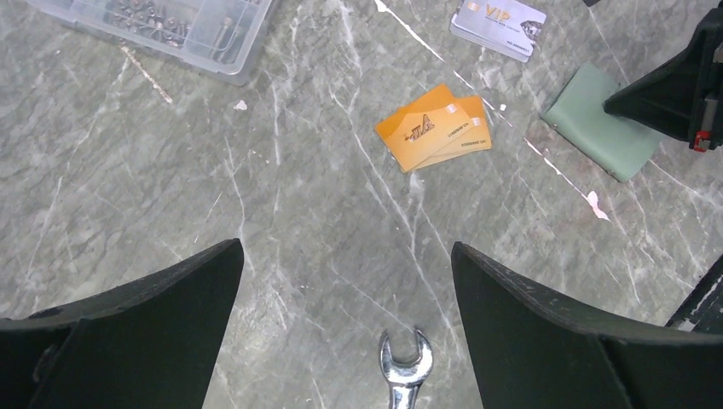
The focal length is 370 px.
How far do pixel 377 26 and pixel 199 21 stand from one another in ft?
0.559

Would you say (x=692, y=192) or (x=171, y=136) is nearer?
(x=171, y=136)

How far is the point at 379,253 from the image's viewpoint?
13.41 inches

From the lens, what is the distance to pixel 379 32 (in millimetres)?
375

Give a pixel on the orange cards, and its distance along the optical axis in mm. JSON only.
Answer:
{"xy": [435, 128], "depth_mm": 359}

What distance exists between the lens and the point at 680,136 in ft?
1.005

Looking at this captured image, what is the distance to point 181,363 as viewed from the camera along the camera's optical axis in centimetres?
10.0

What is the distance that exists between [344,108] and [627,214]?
0.983 feet

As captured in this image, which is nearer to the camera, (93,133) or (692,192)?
(93,133)

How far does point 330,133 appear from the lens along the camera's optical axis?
14.01 inches

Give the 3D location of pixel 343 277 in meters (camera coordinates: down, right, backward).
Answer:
(0.064, -0.016, -0.335)

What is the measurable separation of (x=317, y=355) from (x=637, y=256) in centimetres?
32.0

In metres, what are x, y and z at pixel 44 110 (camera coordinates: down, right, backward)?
(-0.091, -0.297, -0.342)

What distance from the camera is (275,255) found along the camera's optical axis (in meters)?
0.335

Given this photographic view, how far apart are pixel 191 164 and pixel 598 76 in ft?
1.364

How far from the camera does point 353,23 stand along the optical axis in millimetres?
375

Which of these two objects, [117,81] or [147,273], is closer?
[147,273]

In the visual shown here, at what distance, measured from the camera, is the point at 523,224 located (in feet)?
1.158
